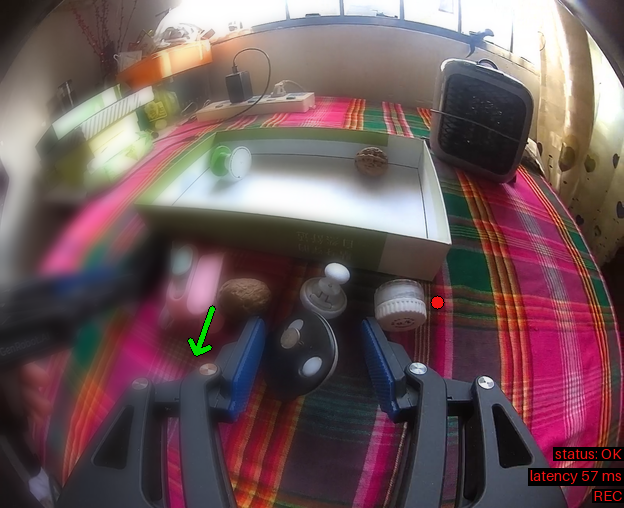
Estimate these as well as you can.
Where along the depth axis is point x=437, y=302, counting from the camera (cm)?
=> The distance from the camera to point x=437, y=302 is 13.1 cm.
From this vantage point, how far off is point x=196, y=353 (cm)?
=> As far as I can tell, point x=196, y=353 is 12.1 cm from the camera.
